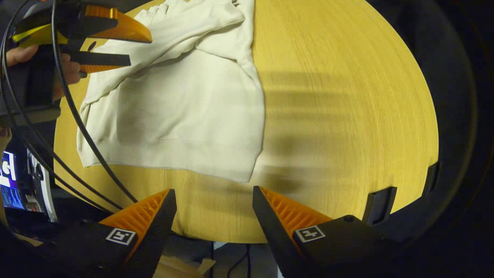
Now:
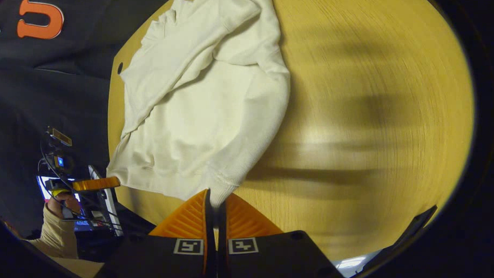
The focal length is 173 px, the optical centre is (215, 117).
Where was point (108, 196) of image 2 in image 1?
[45, 178]
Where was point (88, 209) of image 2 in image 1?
[22, 192]
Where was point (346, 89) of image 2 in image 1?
[293, 81]
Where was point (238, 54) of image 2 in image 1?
[217, 47]
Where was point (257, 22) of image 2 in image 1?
[239, 27]
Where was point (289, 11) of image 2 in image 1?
[264, 26]
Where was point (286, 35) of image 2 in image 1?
[255, 41]
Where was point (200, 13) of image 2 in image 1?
[192, 11]
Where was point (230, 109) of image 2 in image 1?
[200, 86]
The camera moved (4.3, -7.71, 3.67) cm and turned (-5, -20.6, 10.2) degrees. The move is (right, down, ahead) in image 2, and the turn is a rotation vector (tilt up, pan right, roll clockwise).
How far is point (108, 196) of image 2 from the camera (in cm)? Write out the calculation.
Match in image 1: (45, 178)
Lens distortion: too large to triangulate
Depth by eye ≈ 67.5 cm
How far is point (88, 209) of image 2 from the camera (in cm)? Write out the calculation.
Match in image 1: (22, 192)
Lens distortion: too large to triangulate
Depth by eye ≈ 93.7 cm
